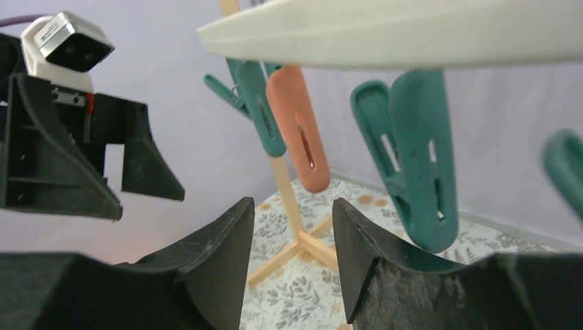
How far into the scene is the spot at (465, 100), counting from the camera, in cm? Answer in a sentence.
The distance from the camera to the spot at (465, 100) is 49.8 cm.
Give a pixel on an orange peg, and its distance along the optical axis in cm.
(299, 130), 15.2 cm
